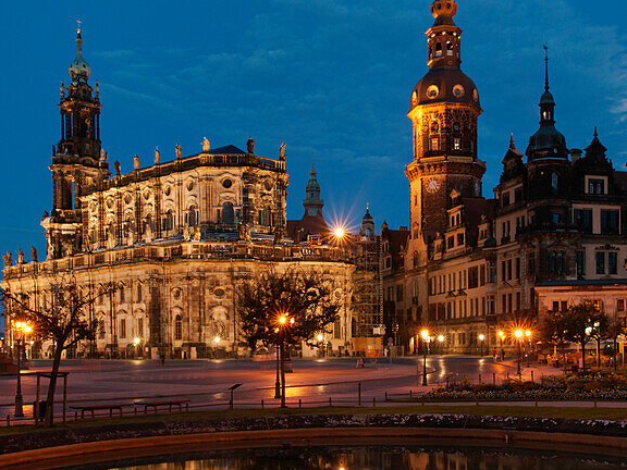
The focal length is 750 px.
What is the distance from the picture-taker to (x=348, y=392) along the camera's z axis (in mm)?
36252

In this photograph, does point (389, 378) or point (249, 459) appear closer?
point (249, 459)

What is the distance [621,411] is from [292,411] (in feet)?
35.6

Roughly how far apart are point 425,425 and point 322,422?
8.39 feet

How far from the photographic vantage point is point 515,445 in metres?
17.3

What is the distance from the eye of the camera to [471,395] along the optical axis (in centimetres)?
2964

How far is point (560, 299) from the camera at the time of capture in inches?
2760

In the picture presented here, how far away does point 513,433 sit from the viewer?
1743 centimetres

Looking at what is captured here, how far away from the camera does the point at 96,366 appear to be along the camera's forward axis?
79333 millimetres

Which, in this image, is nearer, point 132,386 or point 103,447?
point 103,447

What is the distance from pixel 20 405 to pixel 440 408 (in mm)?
14661

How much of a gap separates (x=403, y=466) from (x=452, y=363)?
5240 cm

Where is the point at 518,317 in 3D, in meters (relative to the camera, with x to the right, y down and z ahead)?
(19.75, 7.94, 71.21)

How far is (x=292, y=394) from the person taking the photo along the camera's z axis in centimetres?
3506

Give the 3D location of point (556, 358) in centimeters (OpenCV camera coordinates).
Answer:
(1929, 981, 5837)

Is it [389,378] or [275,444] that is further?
[389,378]

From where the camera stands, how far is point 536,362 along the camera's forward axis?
63.2 metres

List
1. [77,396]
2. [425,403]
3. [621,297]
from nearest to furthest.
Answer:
[425,403]
[77,396]
[621,297]

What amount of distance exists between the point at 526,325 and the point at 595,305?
24.8 ft

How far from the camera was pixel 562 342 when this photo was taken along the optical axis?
60.0 meters

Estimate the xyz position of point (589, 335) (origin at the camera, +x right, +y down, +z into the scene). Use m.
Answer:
(20.09, 7.35, 53.57)

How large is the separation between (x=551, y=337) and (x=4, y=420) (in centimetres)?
4243

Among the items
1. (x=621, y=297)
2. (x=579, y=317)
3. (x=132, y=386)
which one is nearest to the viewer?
(x=132, y=386)
